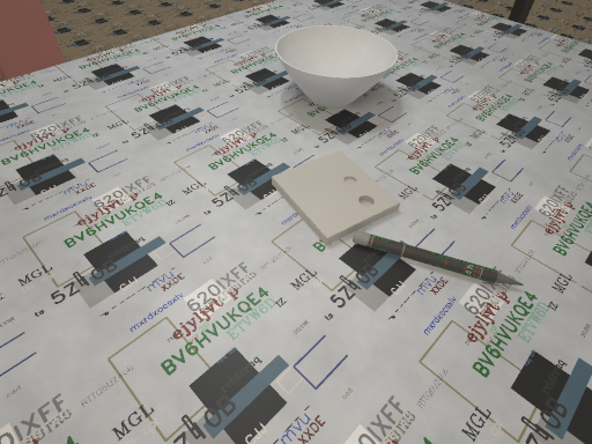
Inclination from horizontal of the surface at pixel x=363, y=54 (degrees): 55
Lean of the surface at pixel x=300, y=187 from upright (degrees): 90
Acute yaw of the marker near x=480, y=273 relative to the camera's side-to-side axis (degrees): 20
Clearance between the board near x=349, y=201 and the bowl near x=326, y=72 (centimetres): 8.0
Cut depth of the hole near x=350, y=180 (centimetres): 0.3
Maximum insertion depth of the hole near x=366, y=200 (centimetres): 0.6
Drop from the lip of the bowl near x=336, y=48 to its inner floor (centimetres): 6.2
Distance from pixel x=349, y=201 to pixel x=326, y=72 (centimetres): 26.2
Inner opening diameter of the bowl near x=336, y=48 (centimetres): 15.0
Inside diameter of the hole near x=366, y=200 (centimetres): 1.5
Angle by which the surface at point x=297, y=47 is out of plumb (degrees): 33
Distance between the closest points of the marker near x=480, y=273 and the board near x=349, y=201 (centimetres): 0.5
